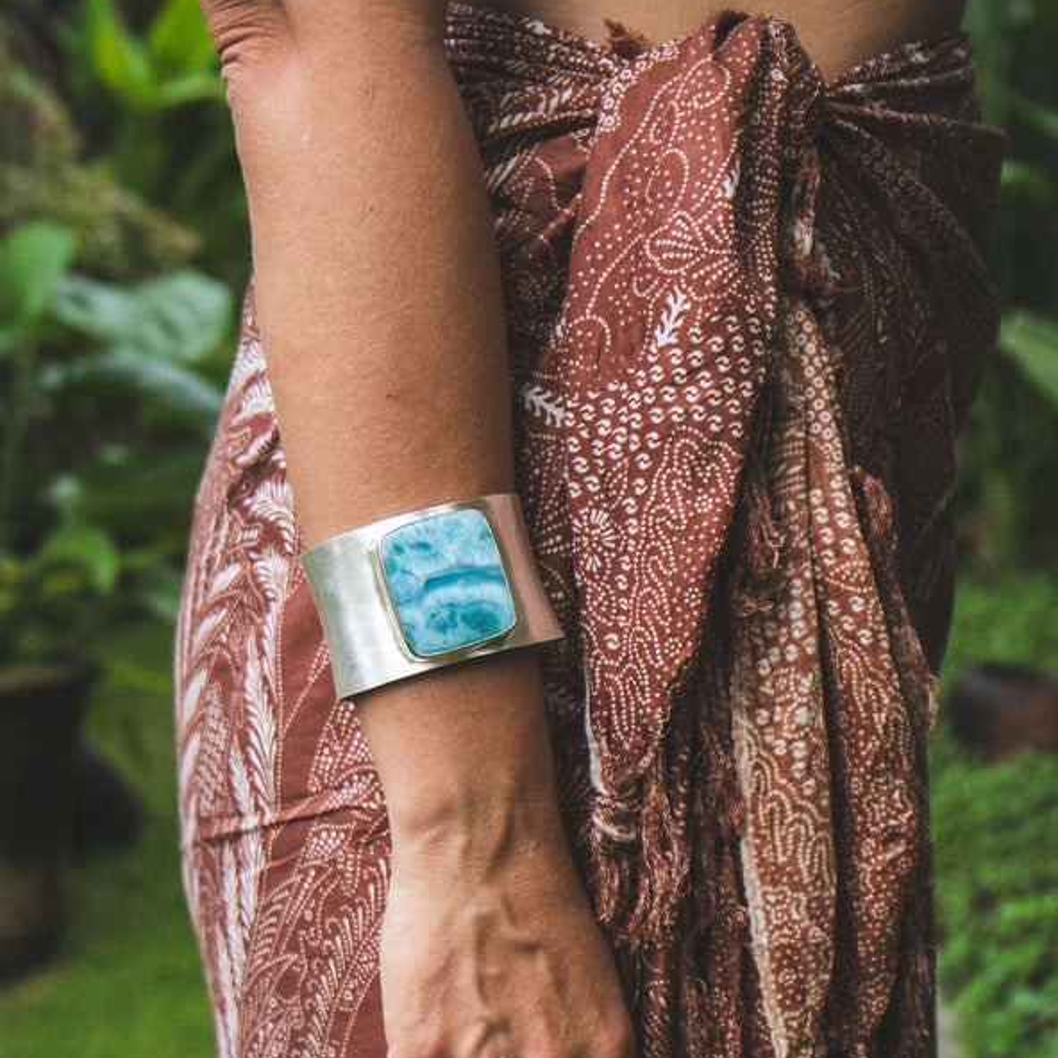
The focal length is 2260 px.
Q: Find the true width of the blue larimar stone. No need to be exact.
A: about 3 centimetres
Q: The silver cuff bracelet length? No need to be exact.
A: about 7 centimetres
